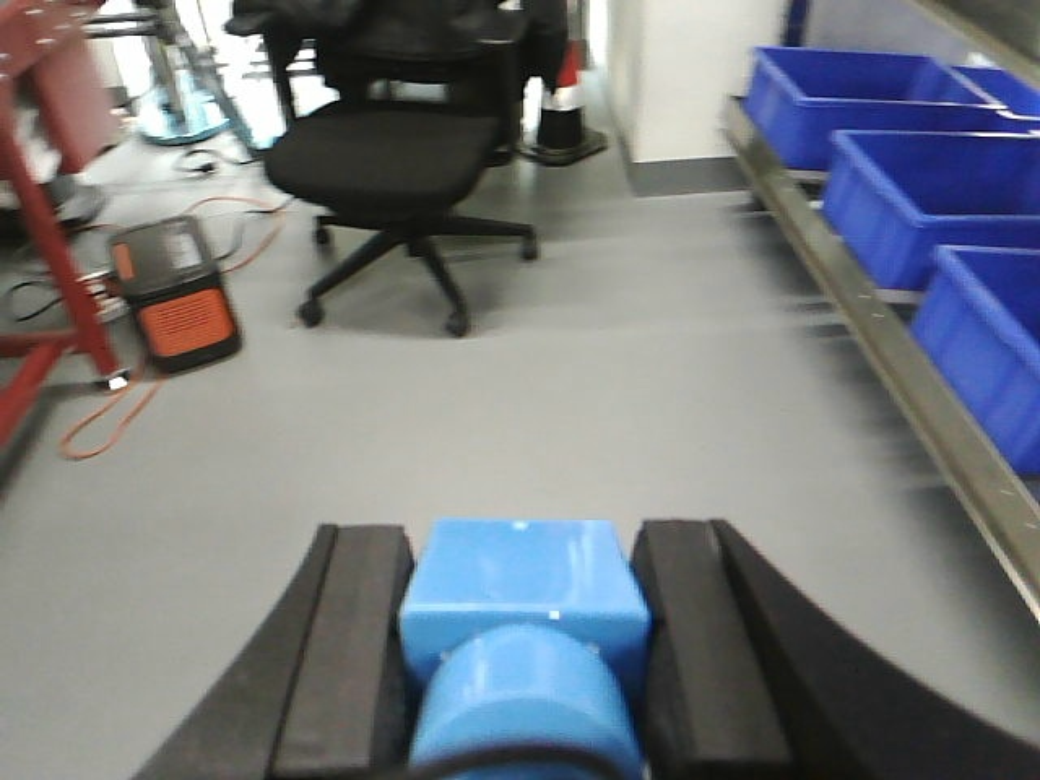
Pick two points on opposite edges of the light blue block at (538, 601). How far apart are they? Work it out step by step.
True size ≈ 3.0 cm
Endpoints: (406, 592), (646, 610)
Apparent size = sqrt((646 - 406)^2 + (610 - 592)^2) = 241 px
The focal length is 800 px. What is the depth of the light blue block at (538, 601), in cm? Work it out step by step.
Depth = focal length * true size / apparent size = 800 * 3.0 / 241 = 10.0 cm
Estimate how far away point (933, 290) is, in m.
1.26
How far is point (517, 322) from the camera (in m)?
1.97
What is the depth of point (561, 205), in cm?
239.9
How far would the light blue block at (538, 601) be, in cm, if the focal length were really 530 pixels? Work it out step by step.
Depth = focal length * true size / apparent size = 530 * 3.0 / 241 = 6.6 cm
